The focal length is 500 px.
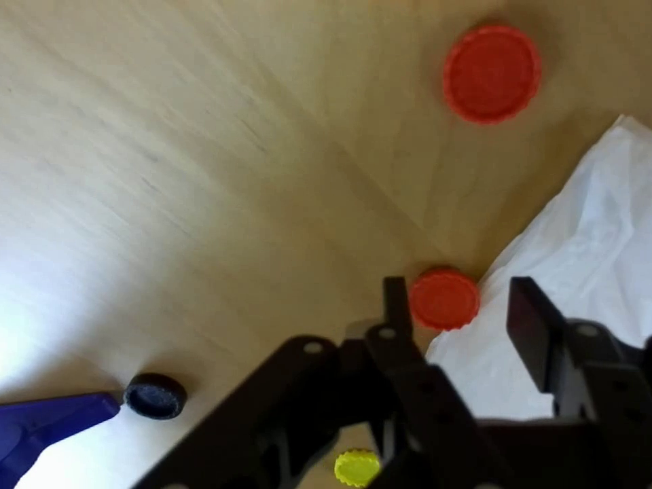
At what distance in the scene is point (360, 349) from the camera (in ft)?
0.41

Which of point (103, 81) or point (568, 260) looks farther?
point (568, 260)

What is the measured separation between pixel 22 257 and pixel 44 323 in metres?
0.04

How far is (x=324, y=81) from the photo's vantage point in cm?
17.6

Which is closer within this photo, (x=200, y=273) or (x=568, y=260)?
(x=568, y=260)

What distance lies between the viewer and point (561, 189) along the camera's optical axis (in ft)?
0.62

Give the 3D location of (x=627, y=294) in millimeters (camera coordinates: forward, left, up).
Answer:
(213, -136, -23)

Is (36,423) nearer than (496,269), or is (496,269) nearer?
(496,269)

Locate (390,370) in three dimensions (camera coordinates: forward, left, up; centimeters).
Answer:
(10.4, -1.4, -2.7)

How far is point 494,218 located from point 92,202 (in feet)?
0.54

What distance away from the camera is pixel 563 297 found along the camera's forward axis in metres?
0.22

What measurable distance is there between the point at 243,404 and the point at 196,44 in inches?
4.95

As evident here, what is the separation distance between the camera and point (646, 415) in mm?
83

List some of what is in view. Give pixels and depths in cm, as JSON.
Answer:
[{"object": "black disc", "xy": [155, 396], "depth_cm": 27.8}, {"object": "yellow disc", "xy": [356, 468], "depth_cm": 30.5}, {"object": "counter", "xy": [205, 170], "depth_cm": 20.1}, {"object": "blue rack", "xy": [36, 418], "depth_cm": 28.0}, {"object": "red disc", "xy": [445, 300], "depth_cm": 22.0}]

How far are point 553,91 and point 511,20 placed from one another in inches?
1.16

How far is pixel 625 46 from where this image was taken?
0.517 ft

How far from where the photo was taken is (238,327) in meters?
0.25

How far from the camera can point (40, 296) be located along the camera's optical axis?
249 mm
